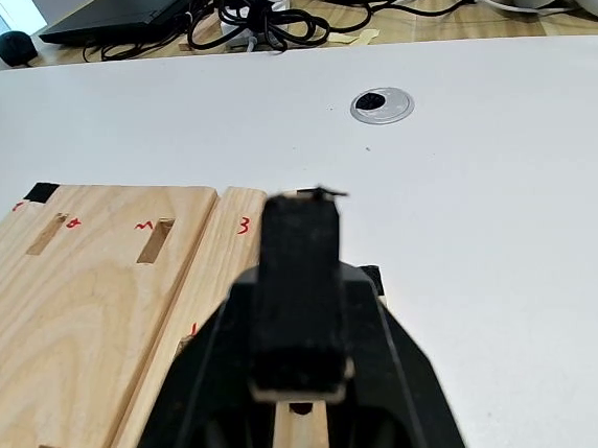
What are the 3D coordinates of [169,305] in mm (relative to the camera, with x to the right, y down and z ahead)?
(-65, 41, 158)

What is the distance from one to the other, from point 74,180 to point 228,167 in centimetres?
13.7

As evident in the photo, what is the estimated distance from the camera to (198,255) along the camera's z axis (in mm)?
173

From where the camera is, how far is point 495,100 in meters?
0.250

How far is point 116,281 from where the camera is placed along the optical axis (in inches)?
6.70

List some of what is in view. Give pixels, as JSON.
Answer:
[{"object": "black end cap", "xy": [299, 280]}]

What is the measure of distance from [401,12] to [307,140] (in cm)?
26.9

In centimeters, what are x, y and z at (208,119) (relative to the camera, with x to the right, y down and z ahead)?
(-8.2, -9.4, 29.7)

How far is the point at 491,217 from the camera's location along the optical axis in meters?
0.187

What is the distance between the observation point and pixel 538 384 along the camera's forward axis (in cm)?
13.2

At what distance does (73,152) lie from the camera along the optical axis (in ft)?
0.982

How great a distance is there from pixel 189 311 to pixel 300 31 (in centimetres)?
37.6

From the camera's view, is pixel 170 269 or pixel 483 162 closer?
pixel 170 269

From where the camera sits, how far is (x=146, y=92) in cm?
34.8

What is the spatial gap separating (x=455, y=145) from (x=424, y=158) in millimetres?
24

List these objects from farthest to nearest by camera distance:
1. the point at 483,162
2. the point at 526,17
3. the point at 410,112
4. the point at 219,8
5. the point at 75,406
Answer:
the point at 219,8 → the point at 526,17 → the point at 410,112 → the point at 483,162 → the point at 75,406

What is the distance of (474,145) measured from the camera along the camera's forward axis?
8.87 inches

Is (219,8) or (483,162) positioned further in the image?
(219,8)
